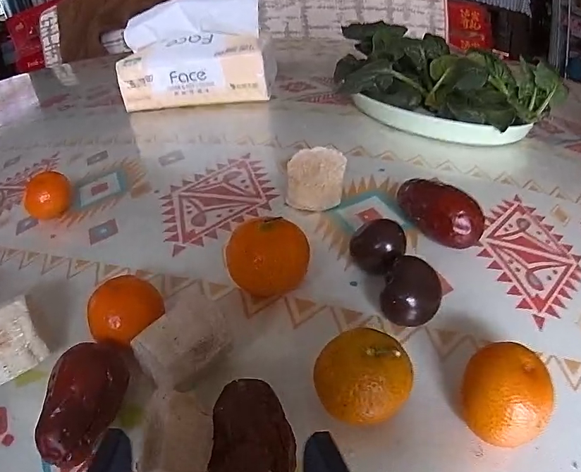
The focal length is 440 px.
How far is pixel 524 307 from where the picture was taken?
0.603 ft

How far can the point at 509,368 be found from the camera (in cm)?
12.4

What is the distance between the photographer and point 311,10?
78.3 cm

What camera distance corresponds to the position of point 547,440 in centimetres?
13.1

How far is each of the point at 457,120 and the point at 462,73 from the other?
0.118 ft

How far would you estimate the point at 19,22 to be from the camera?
218.8 centimetres

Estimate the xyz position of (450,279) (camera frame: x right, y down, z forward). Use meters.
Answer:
(0.078, 0.018, 0.199)

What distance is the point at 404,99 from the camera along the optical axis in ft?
1.052

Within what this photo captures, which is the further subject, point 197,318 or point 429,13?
point 429,13

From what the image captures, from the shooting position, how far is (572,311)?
18.1cm

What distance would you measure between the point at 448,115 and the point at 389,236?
16.3cm

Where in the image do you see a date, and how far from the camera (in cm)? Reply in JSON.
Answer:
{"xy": [250, 455], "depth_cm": 11.0}

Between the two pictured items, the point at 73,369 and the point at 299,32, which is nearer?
the point at 73,369

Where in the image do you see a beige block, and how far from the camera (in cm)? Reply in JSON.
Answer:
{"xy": [176, 441], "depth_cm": 10.8}

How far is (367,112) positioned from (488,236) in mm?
162

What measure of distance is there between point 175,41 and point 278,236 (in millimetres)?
284

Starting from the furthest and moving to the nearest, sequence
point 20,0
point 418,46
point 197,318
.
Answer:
point 20,0
point 418,46
point 197,318

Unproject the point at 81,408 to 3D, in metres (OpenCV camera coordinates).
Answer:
(-0.069, 0.056, 0.123)

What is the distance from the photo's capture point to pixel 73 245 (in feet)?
0.772
